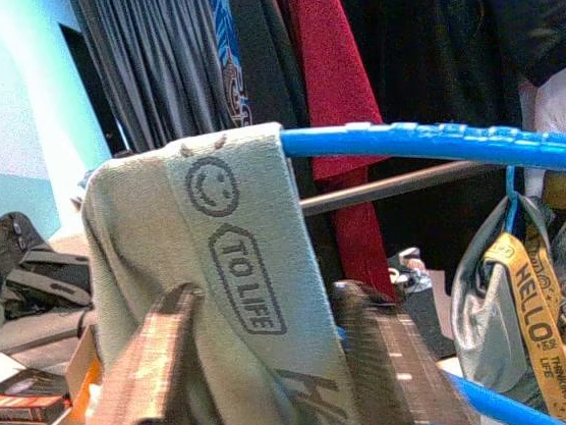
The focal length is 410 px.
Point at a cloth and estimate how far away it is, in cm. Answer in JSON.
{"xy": [201, 212], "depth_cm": 9.6}
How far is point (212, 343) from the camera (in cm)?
10.4
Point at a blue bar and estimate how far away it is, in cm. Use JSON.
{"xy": [503, 146], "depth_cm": 7.6}
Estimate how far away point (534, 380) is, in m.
0.446
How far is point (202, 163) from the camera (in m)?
0.092
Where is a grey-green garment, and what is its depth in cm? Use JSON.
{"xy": [490, 350], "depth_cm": 38.9}
